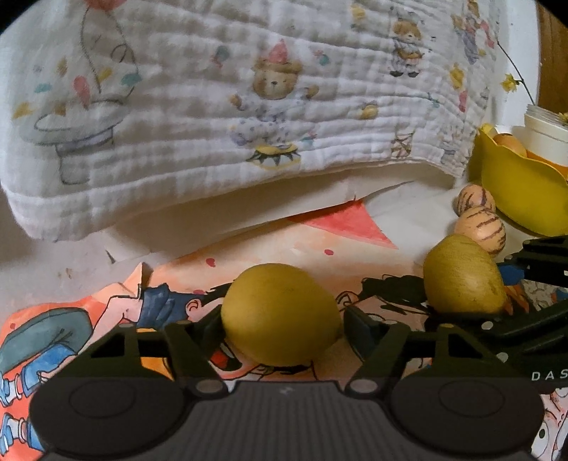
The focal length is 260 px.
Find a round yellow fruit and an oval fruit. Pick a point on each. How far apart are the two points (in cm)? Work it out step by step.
Round yellow fruit: pixel (279, 317), depth ≈ 11.7 cm
Oval fruit: pixel (480, 225), depth ≈ 18.7 cm
Offset across the image ≈ 18.2 cm
Depth offset = 18.7 - 11.7 = 7.0 cm
Straight-line distance = √(offset across the image² + depth offset²) = √(18.2² + 7.0²) = 19.5 cm
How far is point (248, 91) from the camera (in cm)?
11.8
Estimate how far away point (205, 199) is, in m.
0.151
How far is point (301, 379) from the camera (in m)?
0.134
